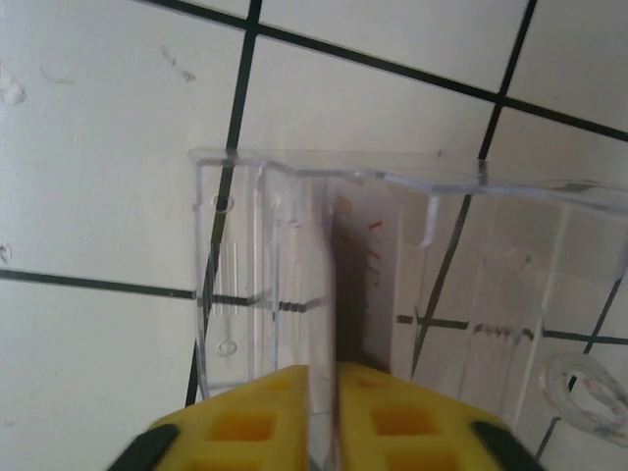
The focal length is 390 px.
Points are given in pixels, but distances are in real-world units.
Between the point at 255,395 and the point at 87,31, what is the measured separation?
121 mm

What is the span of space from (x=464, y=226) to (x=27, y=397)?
0.191 meters

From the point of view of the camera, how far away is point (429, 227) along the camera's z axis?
16.3 centimetres

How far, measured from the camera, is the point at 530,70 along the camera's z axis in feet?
0.500

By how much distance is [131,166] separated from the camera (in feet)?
0.438

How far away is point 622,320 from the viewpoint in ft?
0.673

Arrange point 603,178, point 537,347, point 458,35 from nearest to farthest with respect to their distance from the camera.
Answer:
point 458,35, point 603,178, point 537,347

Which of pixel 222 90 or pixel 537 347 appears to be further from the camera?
pixel 537 347

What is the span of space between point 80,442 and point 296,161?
0.483ft

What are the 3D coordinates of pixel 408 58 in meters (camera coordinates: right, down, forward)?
(0.035, -0.067, 0.142)

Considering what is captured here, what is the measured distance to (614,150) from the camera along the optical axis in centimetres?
17.2

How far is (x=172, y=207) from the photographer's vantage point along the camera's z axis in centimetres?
14.0

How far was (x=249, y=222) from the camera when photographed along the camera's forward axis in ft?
0.484

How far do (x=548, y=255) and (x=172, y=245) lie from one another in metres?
0.168

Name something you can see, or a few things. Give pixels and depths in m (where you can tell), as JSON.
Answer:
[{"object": "thin dark credit card", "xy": [345, 285]}, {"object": "tray", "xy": [226, 245], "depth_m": 0.149}]

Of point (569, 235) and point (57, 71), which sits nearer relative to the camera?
point (57, 71)

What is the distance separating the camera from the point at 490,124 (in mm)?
156

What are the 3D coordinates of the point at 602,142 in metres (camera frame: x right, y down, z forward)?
(0.128, -0.043, 0.170)
